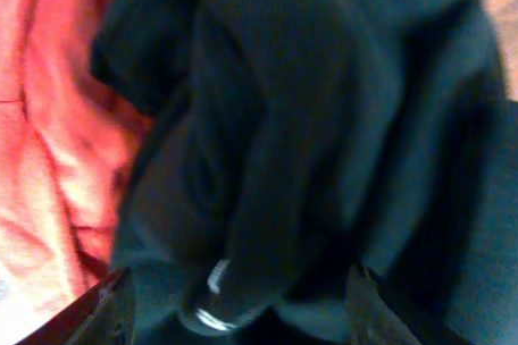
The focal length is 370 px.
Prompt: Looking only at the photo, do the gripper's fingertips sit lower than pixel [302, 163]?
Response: Yes.

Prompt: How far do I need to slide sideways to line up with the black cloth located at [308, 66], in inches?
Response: Should be 0.6 inches to the right.

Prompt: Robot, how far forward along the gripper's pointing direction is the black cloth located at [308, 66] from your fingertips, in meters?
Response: Still 0.011 meters.

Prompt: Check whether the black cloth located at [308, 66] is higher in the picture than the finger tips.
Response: Yes.

